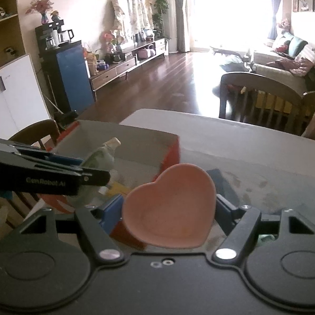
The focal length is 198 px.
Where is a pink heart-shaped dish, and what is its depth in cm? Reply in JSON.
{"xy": [170, 206], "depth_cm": 13.4}
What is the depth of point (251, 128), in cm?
58.9
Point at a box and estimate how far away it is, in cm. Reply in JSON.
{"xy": [146, 140], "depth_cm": 44.0}
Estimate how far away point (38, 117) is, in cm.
173.5
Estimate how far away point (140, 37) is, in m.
3.452
